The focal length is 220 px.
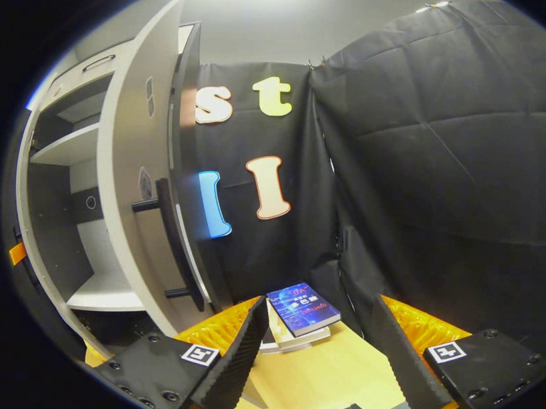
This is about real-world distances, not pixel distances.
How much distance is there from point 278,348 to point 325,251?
0.61 m

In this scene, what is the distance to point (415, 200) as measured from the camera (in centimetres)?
57.1

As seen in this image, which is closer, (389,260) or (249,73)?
(389,260)

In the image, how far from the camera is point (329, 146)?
986mm

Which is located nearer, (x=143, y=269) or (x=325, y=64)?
(x=143, y=269)

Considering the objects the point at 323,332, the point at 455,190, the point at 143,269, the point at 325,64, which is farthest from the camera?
the point at 325,64

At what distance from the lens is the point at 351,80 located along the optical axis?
0.74 m

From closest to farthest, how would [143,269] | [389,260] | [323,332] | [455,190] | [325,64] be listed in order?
1. [143,269]
2. [455,190]
3. [323,332]
4. [389,260]
5. [325,64]

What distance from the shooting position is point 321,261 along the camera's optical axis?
41.26 inches

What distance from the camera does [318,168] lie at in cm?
102.8

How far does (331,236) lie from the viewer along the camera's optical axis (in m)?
1.03

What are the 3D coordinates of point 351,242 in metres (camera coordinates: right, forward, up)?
(0.382, 0.978, -0.212)

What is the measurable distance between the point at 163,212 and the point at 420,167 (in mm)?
655

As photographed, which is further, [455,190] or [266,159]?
[266,159]

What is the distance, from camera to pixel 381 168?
693 mm

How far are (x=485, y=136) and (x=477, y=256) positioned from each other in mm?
380

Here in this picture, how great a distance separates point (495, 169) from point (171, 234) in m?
0.63

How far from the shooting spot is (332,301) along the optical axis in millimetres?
1017

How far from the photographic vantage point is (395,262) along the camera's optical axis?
716 millimetres

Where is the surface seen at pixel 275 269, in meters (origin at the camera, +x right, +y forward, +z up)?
(0.000, 1.020, -0.366)

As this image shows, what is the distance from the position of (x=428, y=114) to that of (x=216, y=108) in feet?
2.83

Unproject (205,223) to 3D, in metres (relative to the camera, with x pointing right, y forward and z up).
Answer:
(-0.202, 0.609, -0.061)

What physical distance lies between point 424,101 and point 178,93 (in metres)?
0.65
